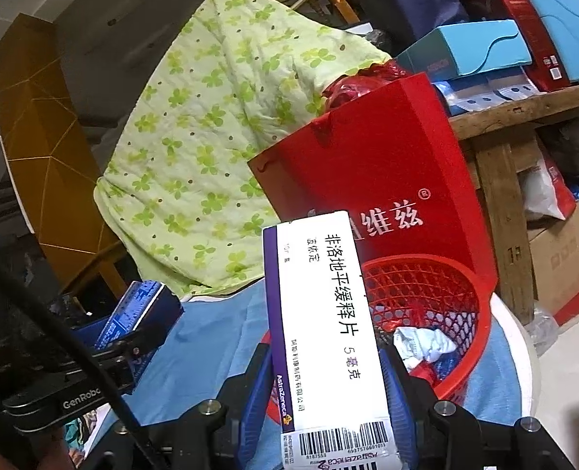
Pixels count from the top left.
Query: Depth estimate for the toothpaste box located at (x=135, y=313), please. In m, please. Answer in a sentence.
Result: The estimated depth of the toothpaste box located at (x=135, y=313) from the camera is 0.201 m.
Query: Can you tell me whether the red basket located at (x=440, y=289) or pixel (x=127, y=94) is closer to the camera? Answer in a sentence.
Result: Out of the red basket located at (x=440, y=289) and pixel (x=127, y=94), closest to the camera is the red basket located at (x=440, y=289).
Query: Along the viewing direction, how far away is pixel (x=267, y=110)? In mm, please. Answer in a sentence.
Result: Pixel (x=267, y=110) appears at a camera distance of 946 mm.
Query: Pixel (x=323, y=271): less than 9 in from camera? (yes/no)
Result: yes
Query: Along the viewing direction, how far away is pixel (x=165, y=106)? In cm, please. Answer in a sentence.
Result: The camera sees pixel (x=165, y=106) at a depth of 125.2 cm.
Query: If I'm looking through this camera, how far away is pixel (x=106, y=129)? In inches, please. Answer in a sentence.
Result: The depth of pixel (x=106, y=129) is 140.2 in.
